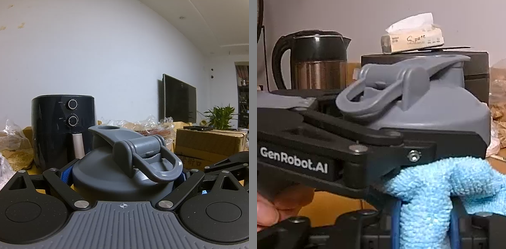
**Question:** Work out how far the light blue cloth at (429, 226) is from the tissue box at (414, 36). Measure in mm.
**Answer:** Taking depth into account, the light blue cloth at (429, 226) and the tissue box at (414, 36) are 591 millimetres apart.

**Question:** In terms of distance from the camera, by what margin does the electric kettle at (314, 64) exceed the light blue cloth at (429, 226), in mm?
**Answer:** Along the optical axis, the electric kettle at (314, 64) is offset behind the light blue cloth at (429, 226) by 724 millimetres.

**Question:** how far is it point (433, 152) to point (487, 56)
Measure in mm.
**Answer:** The vector from point (433, 152) to point (487, 56) has a length of 610 millimetres.

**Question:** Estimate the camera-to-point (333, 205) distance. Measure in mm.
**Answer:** The z-distance from the camera to point (333, 205) is 445 millimetres.

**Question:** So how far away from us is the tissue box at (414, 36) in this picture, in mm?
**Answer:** The range from the camera to the tissue box at (414, 36) is 654 millimetres.

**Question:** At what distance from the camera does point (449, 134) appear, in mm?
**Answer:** From the lens, point (449, 134) is about 150 millimetres away.

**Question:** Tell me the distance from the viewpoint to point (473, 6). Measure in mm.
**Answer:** Point (473, 6) appears at a camera distance of 1032 millimetres.

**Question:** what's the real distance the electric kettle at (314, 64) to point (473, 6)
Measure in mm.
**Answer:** The straight-line distance between the electric kettle at (314, 64) and point (473, 6) is 597 millimetres.

